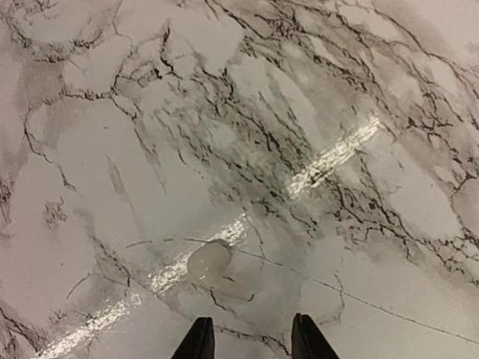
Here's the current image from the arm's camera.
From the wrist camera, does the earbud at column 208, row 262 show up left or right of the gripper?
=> left
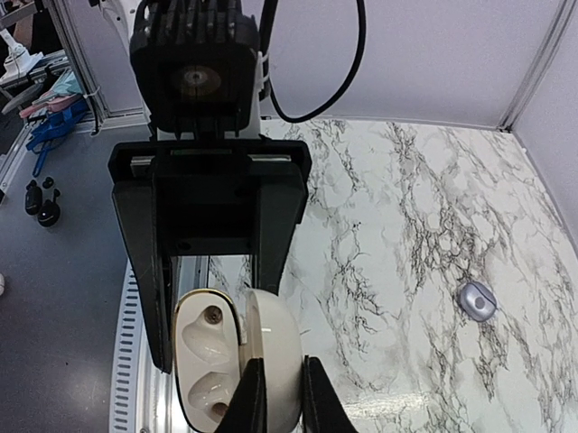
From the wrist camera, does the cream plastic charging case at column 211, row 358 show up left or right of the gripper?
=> left
